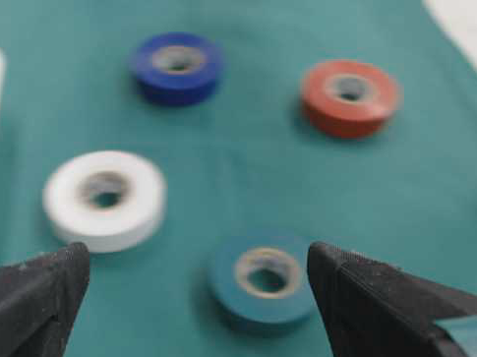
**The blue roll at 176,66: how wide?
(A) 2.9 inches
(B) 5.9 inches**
(A) 2.9 inches

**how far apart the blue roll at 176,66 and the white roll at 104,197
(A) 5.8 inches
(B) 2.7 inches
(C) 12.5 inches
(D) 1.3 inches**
(A) 5.8 inches

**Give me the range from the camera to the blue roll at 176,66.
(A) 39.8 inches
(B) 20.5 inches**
(B) 20.5 inches

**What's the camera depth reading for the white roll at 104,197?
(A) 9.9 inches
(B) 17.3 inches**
(B) 17.3 inches

